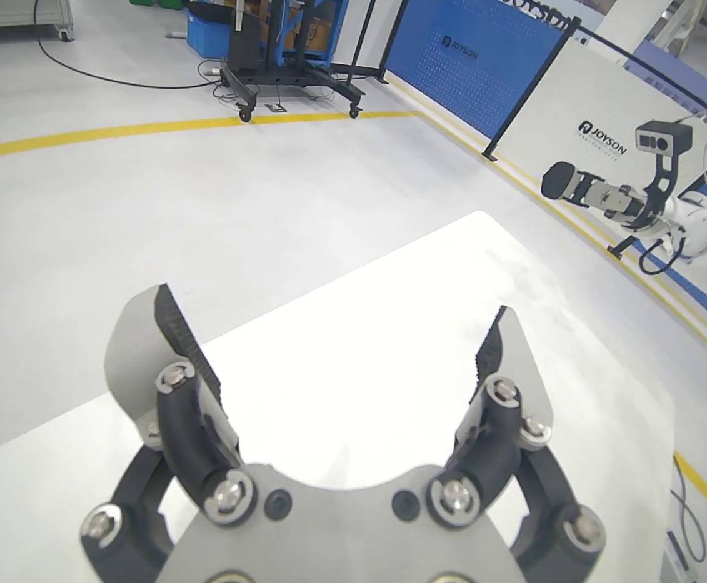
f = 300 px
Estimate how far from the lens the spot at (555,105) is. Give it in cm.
241.1 cm
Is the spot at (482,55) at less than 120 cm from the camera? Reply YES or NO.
NO
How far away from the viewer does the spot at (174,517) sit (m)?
0.213 m
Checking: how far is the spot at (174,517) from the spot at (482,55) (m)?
3.559 m
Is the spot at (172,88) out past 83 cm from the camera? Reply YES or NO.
YES
